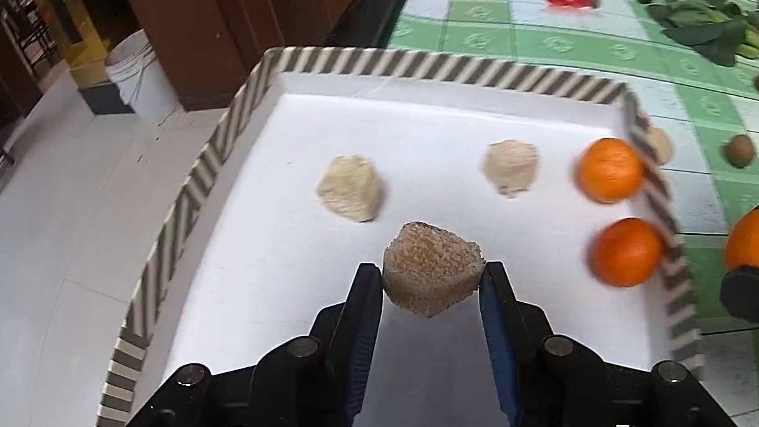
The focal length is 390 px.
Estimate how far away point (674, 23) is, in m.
0.31
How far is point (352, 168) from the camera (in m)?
0.17
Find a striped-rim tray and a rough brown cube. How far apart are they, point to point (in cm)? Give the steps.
Striped-rim tray: at (423, 67), depth ≈ 21.5 cm
Rough brown cube: at (433, 275), depth ≈ 11.0 cm
Difference across the image ≈ 9.1 cm
Depth difference = 21.5 - 11.0 = 10.5 cm
Total distance = √(difference across the image² + depth difference²) = √(9.1² + 10.5²) = 13.9 cm
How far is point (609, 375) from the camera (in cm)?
6.6
